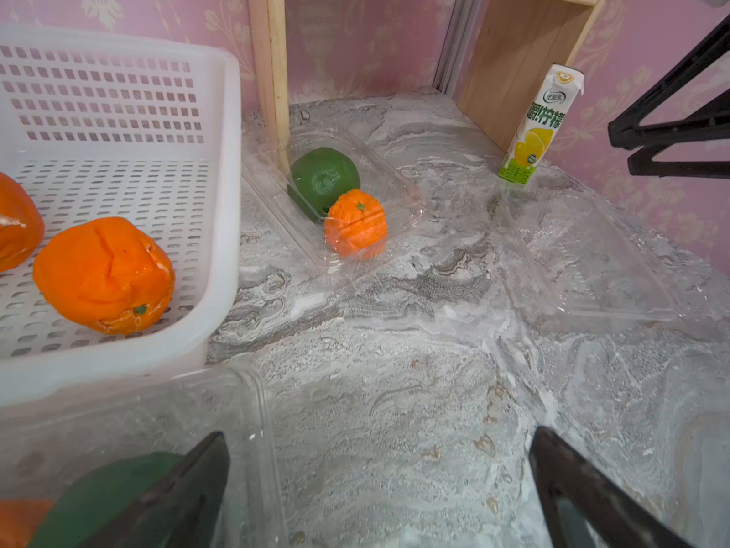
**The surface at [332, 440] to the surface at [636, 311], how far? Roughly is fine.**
354 millimeters

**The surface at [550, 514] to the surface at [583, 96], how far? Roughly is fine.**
651 millimeters

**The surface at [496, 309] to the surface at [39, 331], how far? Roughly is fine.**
371 millimeters

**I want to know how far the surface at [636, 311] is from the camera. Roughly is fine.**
329 millimeters

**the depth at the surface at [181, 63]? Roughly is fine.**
333 millimeters

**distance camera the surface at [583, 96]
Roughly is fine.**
515 millimeters

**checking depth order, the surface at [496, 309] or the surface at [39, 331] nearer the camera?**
the surface at [39, 331]

